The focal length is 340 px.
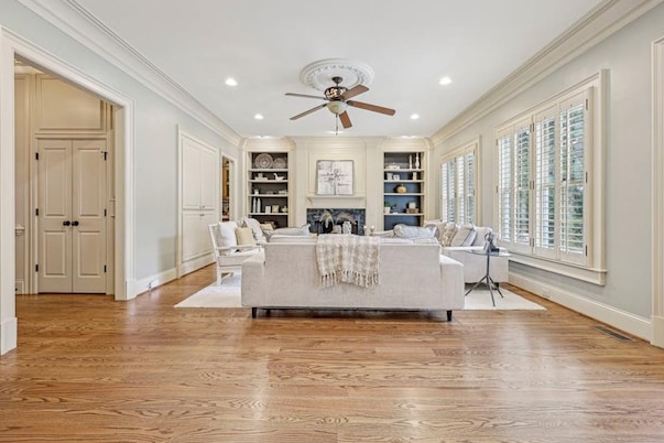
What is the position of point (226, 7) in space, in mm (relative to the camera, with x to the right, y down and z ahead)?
(-925, -1873, 3002)

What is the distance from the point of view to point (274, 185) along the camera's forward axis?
935 centimetres

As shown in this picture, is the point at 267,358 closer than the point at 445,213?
Yes

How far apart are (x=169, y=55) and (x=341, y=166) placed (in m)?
5.14

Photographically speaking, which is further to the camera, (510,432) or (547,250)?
(547,250)

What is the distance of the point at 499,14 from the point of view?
311 cm

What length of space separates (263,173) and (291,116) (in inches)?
119

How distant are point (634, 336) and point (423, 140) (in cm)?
661

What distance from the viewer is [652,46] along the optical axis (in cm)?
274

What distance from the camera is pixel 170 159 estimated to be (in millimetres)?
5203

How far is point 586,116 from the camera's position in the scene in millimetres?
3409

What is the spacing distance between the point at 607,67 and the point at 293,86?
11.7ft

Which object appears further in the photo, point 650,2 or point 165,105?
point 165,105

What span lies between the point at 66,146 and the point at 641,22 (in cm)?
626

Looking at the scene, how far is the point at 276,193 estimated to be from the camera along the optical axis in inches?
361

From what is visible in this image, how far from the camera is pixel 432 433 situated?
1653mm

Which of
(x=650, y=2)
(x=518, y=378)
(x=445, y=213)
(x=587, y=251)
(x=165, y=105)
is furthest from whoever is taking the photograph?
(x=445, y=213)

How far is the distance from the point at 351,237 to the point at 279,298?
0.95 m

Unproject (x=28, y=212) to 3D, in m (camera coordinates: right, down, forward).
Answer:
(-3.90, -0.12, 4.41)

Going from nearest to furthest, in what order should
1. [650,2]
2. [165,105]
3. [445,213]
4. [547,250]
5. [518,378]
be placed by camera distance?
[518,378] < [650,2] < [547,250] < [165,105] < [445,213]

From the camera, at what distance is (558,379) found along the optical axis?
2184 millimetres

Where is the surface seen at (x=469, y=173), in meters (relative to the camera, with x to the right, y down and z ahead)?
(2.58, -0.90, 6.45)

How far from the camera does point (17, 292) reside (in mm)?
4421
